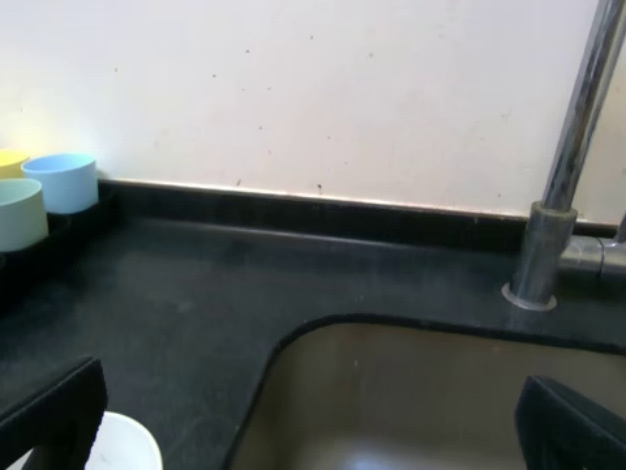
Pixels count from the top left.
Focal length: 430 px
The point at x=54, y=54 vs the point at x=423, y=376: is the first one farther from the camera? Answer yes or no. -> yes
The point at x=521, y=357 vs the point at x=545, y=175: is the first one farther from the camera? Answer yes or no. -> no
The point at x=436, y=323 vs the point at x=192, y=272: is the first one farther from the camera? Answer yes or no. -> no
What depth does the camera see the point at x=427, y=67 at? Give it in m. Answer in a sentence. -> By my estimate, the point at x=427, y=67 is 0.444 metres from the camera.
If you stretched a string from the point at x=436, y=323 straight to the point at x=192, y=272, how long would it be? Give it in m. Answer in a sentence. -> Between the point at x=436, y=323 and the point at x=192, y=272, the distance is 0.258 metres.
